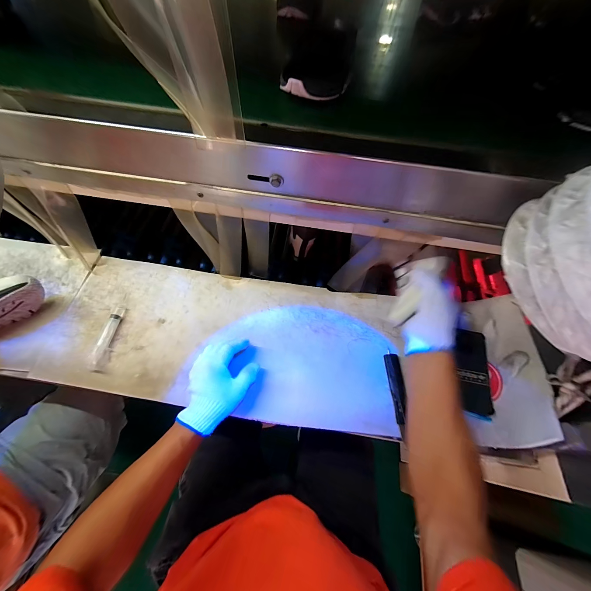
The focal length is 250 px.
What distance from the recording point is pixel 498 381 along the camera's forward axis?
501 mm

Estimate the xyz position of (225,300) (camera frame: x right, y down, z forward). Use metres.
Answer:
(-0.160, 0.010, 0.582)

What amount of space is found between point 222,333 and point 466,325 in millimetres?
540

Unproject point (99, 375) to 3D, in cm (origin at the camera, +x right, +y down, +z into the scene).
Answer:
(-38.8, 15.8, 50.5)

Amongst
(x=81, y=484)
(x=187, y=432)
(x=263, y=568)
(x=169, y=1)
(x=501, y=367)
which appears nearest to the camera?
(x=169, y=1)

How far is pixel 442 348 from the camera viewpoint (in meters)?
0.388

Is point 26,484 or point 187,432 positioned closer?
point 187,432

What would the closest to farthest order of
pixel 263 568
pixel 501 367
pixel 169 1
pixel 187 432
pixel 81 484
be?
pixel 169 1, pixel 263 568, pixel 187 432, pixel 501 367, pixel 81 484

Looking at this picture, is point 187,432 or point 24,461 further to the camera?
point 24,461

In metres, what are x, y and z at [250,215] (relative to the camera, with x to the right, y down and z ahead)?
(-0.080, -0.142, 0.450)

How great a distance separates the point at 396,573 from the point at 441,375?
39.9cm

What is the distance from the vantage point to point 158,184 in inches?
16.91

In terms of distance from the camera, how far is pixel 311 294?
1.983ft

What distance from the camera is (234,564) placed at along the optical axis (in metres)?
0.334

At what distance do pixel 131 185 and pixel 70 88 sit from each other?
0.591 m

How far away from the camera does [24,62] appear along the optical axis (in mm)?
577

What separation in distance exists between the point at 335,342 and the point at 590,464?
20.53 inches

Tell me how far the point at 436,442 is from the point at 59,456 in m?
0.776

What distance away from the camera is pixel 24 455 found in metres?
0.533

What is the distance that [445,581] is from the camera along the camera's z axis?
251 millimetres

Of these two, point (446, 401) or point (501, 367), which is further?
point (501, 367)

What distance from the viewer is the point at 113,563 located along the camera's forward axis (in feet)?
1.094

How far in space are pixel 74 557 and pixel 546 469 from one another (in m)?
0.732
